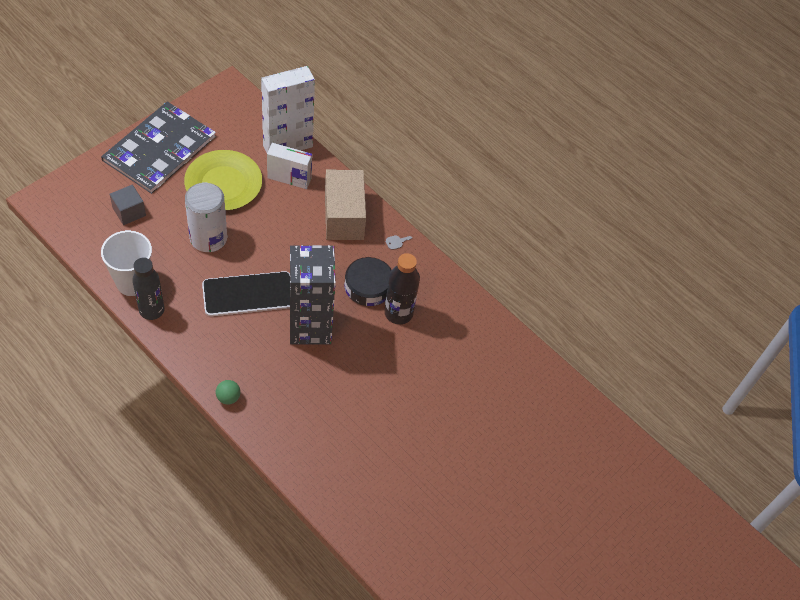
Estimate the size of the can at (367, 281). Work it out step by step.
Actual size ~ 7.3 cm
Endpoints: (345, 277), (387, 285)
Apparent size = sqrt((387 - 345)**2 + (285 - 277)**2) = 43 px
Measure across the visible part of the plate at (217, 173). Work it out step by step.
Actual size ~ 13.8 cm
Endpoints: (193, 161), (257, 193)
Apparent size = sqrt((257 - 193)**2 + (193 - 161)**2) = 72 px
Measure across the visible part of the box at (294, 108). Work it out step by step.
Actual size ~ 9.5 cm
Endpoints: (262, 110), (313, 108)
Apparent size = sqrt((313 - 262)**2 + (110 - 108)**2) = 51 px
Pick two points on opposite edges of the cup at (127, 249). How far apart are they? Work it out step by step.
Actual size ~ 9.0 cm
Endpoints: (114, 280), (135, 232)
Apparent size = sqrt((135 - 114)**2 + (280 - 232)**2) = 52 px
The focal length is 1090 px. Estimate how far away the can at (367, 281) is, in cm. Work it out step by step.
Depth = focal length * actual size / apparent size = 1090 * 7.3 / 43 = 185.0 cm
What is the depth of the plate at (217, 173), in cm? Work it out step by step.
Depth = focal length * actual size / apparent size = 1090 * 13.8 / 72 = 208.9 cm
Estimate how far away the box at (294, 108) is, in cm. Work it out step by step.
Depth = focal length * actual size / apparent size = 1090 * 9.5 / 51 = 203.0 cm
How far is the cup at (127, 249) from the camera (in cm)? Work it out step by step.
Depth = focal length * actual size / apparent size = 1090 * 9.0 / 52 = 188.7 cm
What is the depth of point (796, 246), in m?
3.00
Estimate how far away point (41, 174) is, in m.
2.91
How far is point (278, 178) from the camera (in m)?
2.02
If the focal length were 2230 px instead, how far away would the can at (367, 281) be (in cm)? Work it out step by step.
Depth = focal length * actual size / apparent size = 2230 * 7.3 / 43 = 378.6 cm
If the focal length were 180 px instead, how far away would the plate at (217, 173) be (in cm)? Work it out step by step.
Depth = focal length * actual size / apparent size = 180 * 13.8 / 72 = 34.5 cm
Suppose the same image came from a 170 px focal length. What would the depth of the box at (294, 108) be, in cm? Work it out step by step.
Depth = focal length * actual size / apparent size = 170 * 9.5 / 51 = 31.7 cm
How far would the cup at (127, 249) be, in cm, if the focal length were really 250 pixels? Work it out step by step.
Depth = focal length * actual size / apparent size = 250 * 9.0 / 52 = 43.3 cm
